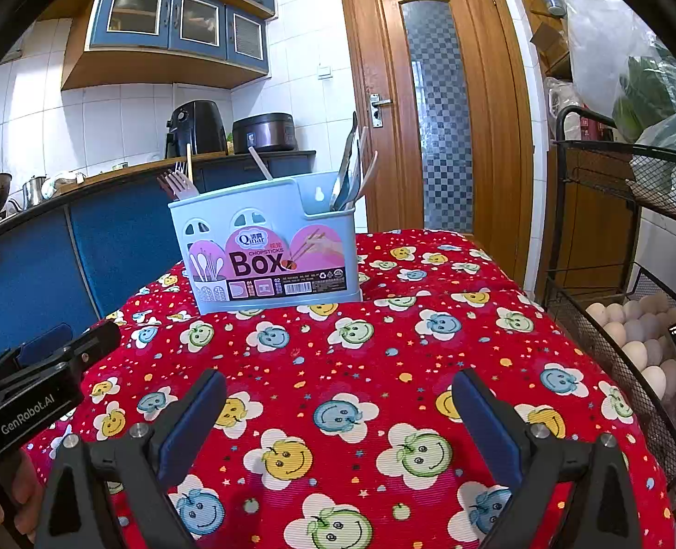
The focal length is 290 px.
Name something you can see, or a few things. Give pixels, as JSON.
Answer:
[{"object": "wire rack", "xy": [624, 303]}]

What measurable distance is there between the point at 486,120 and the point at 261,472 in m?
1.469

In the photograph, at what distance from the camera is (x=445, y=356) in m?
0.192

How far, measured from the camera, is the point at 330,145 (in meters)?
1.408

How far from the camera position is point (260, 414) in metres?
0.162

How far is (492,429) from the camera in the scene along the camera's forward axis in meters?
0.070

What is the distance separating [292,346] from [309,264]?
0.263 ft

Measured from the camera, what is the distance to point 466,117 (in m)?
1.102

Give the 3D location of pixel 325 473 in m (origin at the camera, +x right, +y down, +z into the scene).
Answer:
(-0.006, 0.103, 0.121)

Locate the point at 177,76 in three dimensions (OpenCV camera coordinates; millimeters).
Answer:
(-781, -990, 970)

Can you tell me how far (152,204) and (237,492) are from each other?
0.760 m

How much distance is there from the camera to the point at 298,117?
4.585 feet

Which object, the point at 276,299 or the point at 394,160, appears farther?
the point at 394,160

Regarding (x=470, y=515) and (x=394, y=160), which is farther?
(x=394, y=160)

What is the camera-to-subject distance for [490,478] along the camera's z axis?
9.8cm

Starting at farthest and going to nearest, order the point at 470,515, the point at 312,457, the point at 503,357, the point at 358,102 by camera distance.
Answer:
the point at 358,102, the point at 503,357, the point at 312,457, the point at 470,515

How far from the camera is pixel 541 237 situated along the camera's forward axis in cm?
115.4

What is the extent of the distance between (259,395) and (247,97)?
5.860 feet
